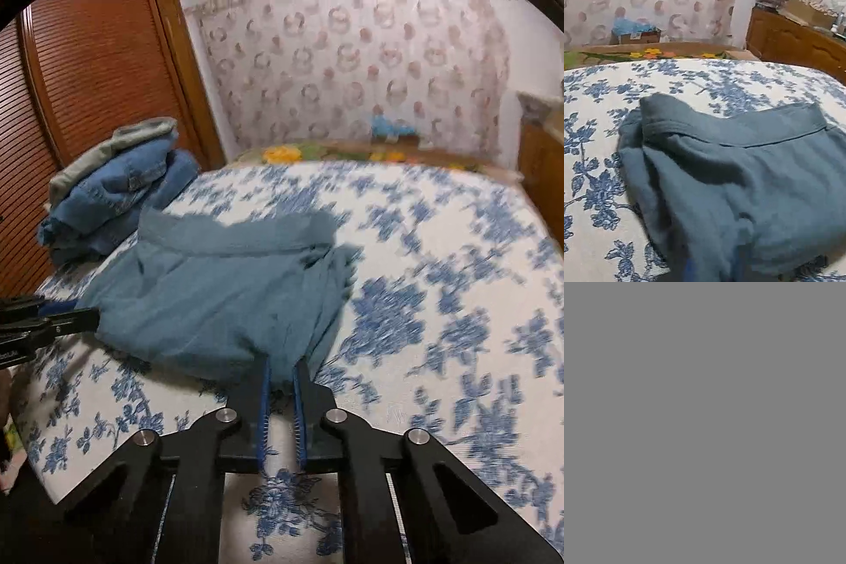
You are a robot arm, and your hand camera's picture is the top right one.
Measured in 3D, the distance from the floral bedspread at (576, 204) to point (841, 211) is 17.0 cm.
The distance from the camera to the floral bedspread at (576, 204) is 14.4 cm.
Between point (758, 113) and point (841, 211), the object deeper in the scene is point (758, 113).
